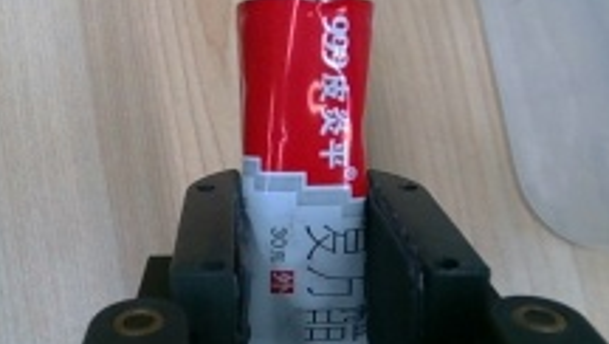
Looking at this photo, what's the depth of pixel <370, 274>?
[A] 5.5 cm [B] 9.4 cm
B

Looking at this photo, what's the depth of pixel <554, 207>?
[A] 31.0 cm [B] 52.8 cm [C] 18.2 cm
C

Looking at this photo, what's the depth of pixel <514, 187>?
[A] 19.0 cm [B] 29.2 cm [C] 12.4 cm [D] 44.8 cm
A

Looking at this photo, what's the depth of pixel <190, 297>?
[A] 7.3 cm [B] 11.9 cm
A

